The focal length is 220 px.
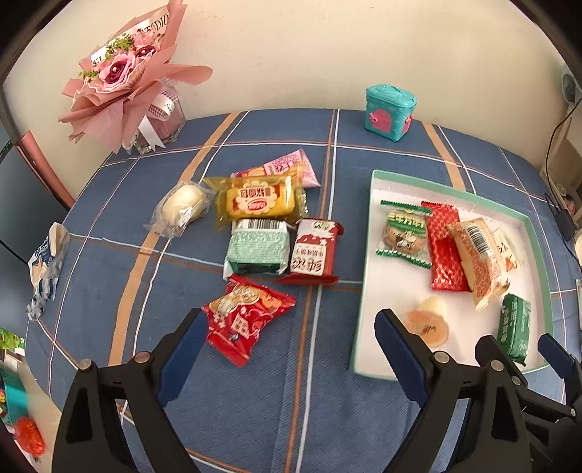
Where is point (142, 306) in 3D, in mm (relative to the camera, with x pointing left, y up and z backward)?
(179, -69, -222)

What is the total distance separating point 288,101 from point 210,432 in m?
0.599

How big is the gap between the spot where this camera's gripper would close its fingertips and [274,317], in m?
0.070

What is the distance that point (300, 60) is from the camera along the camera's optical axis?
1.141 feet

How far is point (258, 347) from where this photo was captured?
19.3 centimetres

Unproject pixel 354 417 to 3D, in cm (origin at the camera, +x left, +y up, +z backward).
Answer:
(-5.7, -14.7, -15.0)

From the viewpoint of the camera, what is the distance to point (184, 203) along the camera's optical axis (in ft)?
0.782

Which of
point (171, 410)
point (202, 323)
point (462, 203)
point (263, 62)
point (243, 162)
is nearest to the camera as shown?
point (202, 323)

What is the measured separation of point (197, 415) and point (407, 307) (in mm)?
234

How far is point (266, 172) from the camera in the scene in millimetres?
262

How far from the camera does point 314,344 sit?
19.1 cm

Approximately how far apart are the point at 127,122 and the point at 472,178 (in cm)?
62.3

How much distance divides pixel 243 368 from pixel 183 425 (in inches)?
3.80

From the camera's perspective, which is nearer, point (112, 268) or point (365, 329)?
point (365, 329)

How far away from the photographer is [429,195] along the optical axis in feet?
0.823

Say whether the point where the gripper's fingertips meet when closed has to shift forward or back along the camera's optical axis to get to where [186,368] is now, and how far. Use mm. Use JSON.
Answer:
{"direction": "back", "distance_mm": 53}

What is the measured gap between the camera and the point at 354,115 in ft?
1.262

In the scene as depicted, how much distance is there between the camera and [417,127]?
358 millimetres

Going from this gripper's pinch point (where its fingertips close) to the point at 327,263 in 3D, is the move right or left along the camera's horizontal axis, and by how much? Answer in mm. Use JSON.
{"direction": "right", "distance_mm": 35}

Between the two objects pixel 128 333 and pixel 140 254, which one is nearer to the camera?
pixel 128 333

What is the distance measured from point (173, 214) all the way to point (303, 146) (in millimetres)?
223

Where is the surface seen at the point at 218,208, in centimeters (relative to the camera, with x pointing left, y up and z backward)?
(7.8, 4.5, -23.0)

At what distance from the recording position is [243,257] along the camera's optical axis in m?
0.215

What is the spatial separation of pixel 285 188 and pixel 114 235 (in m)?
0.295

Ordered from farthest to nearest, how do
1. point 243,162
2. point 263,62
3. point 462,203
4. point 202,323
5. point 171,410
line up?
point 263,62 > point 243,162 > point 462,203 > point 171,410 > point 202,323

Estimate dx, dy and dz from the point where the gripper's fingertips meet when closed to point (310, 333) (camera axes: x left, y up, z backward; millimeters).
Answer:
(-19, -43, -66)

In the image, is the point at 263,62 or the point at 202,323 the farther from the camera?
the point at 263,62
